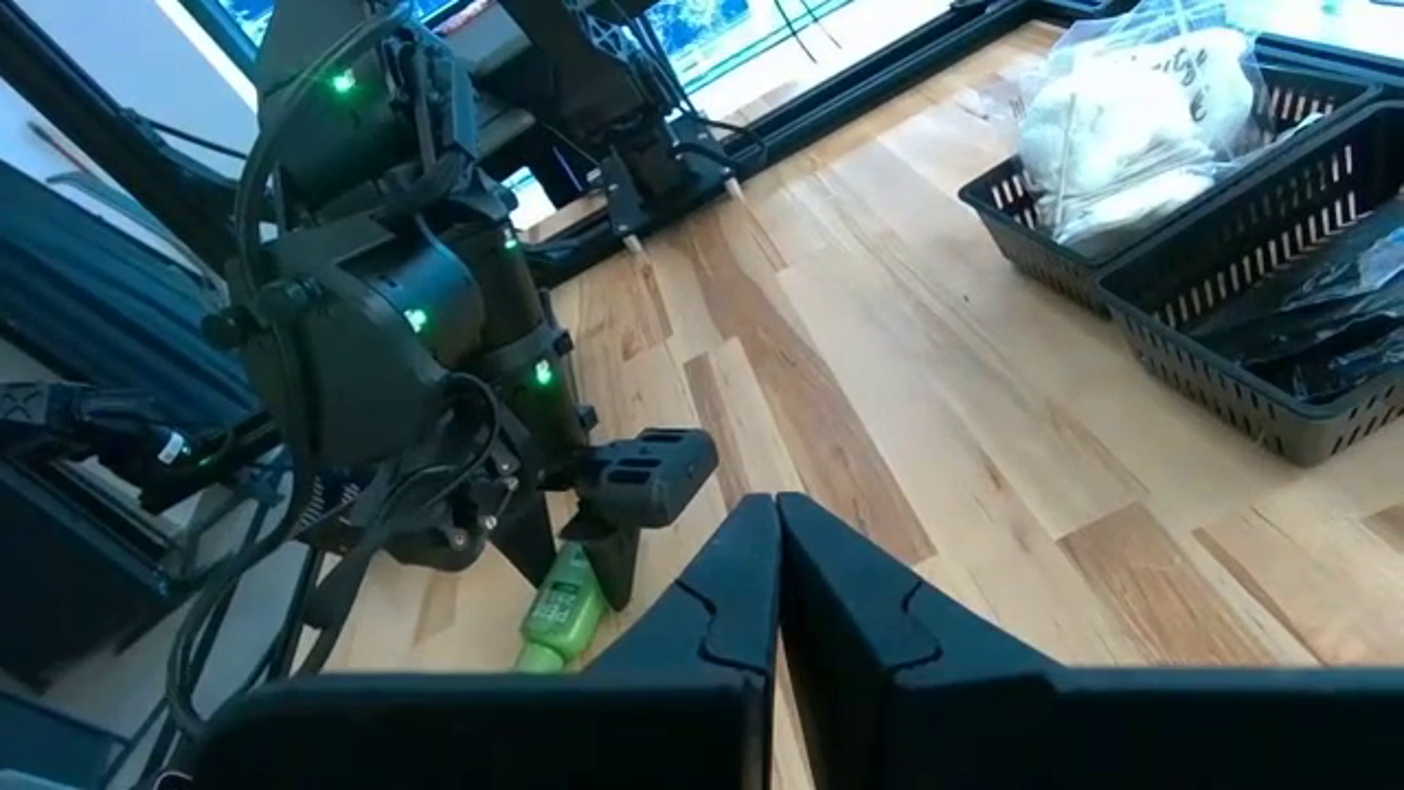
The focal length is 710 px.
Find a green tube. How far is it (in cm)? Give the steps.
Location: (567, 606)
Endpoints: (533, 600), (594, 631)
Size in the image = √((594 − 533)² + (631 − 600)²) = 68 px
Actual size ≈ 3.6 cm
Depth = focal length × actual size ÷ size in the image = 710 × 3.6 ÷ 68 = 37.6 cm
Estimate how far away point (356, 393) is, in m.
0.238
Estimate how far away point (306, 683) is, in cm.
3.4
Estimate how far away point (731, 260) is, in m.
0.581
